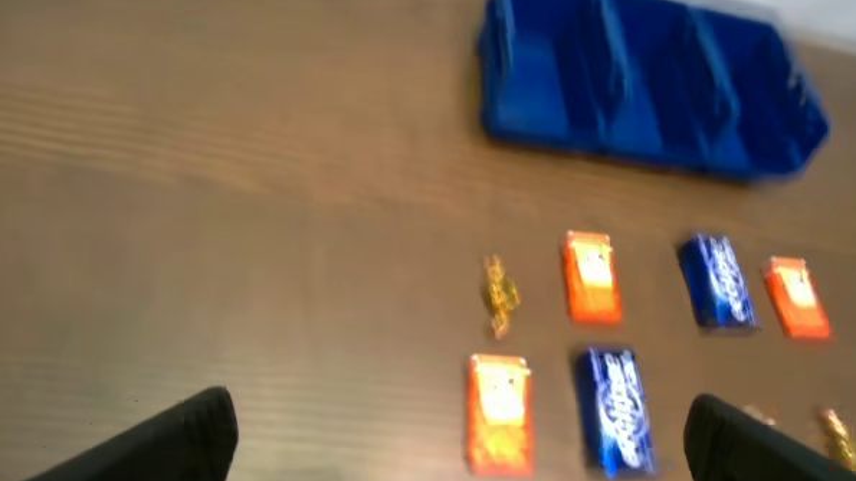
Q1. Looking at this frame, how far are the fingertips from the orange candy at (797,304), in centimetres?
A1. Estimated at 41.4 cm.

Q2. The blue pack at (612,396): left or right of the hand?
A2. Right!

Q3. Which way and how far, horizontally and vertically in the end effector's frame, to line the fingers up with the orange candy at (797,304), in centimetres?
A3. Move 27.5 cm to the right and 14.2 cm down.

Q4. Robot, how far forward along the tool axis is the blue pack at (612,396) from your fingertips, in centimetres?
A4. About 16.4 cm.

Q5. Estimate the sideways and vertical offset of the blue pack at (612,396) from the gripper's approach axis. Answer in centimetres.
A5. To center the blue pack at (612,396) on the tool axis, the gripper moves 9.5 cm to the right and 14.8 cm down.

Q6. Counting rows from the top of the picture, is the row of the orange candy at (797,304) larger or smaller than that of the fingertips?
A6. The row number is smaller for the orange candy at (797,304).

